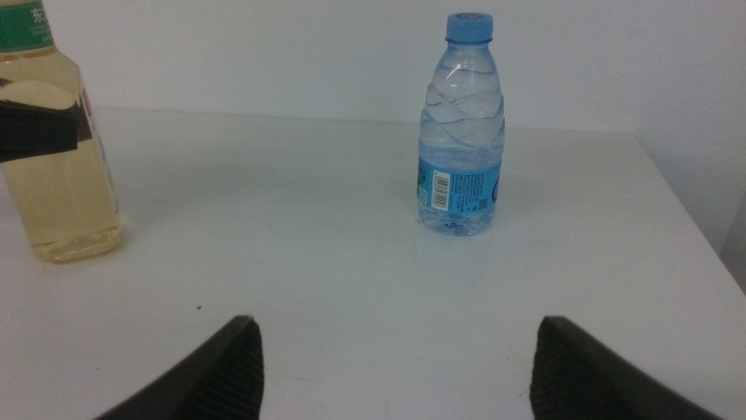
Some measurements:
How big is the gap between the gripper tips and the yellow bottle at x=58, y=175? 32.9 cm
